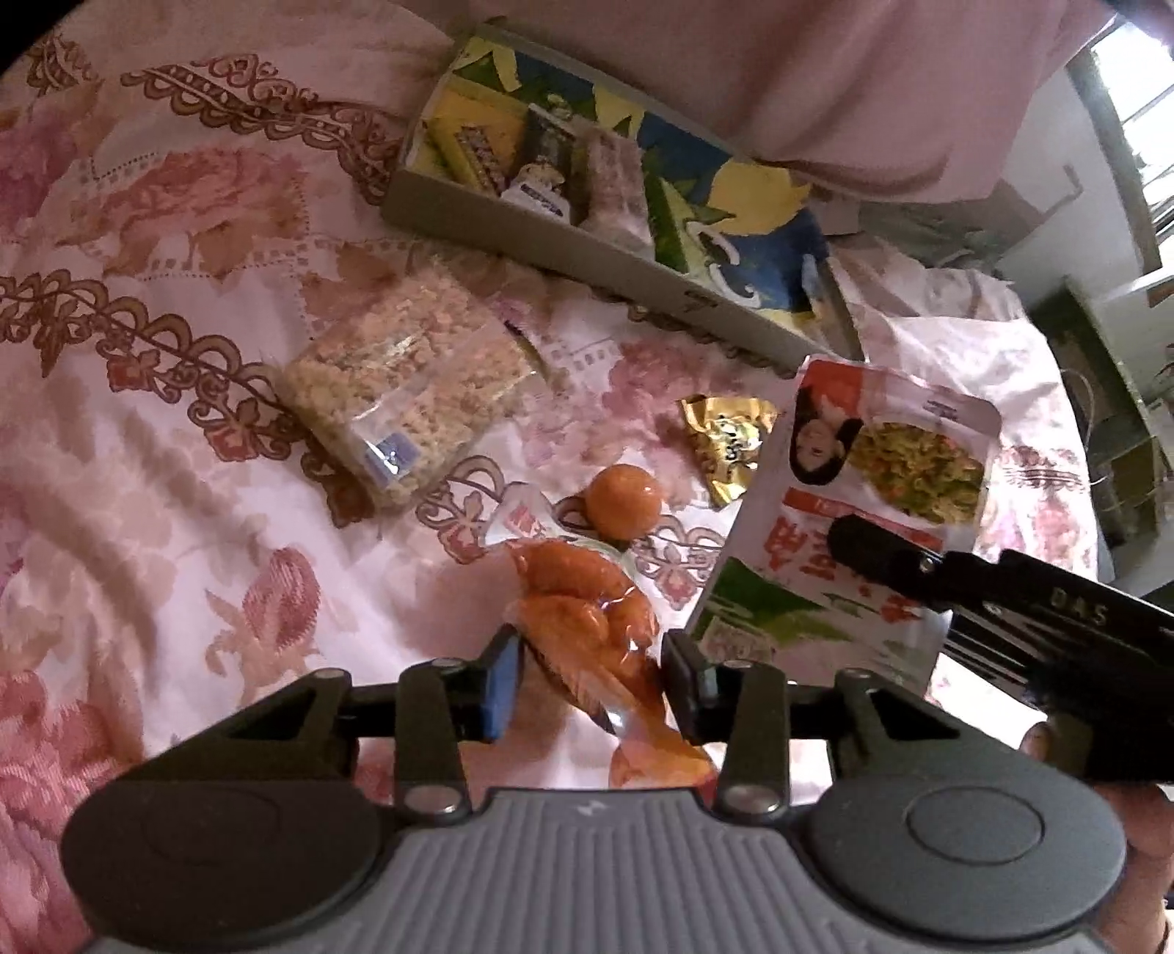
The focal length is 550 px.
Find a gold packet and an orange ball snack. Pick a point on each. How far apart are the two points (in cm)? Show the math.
Gold packet: at (727, 440), depth ~ 29.7 cm
Orange ball snack: at (624, 499), depth ~ 23.4 cm
Gap across the image ~ 7.0 cm
Depth gap = 29.7 - 23.4 = 6.3 cm
Straight-line distance = sqrt(gap across the image**2 + depth gap**2) = sqrt(7.0**2 + 6.3**2) = 9.4 cm
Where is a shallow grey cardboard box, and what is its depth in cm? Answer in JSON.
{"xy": [558, 242], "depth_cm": 26.0}
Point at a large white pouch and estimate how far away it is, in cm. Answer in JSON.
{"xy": [866, 506], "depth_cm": 18.4}
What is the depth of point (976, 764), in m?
0.057
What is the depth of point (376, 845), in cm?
4.9
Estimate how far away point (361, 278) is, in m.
0.221
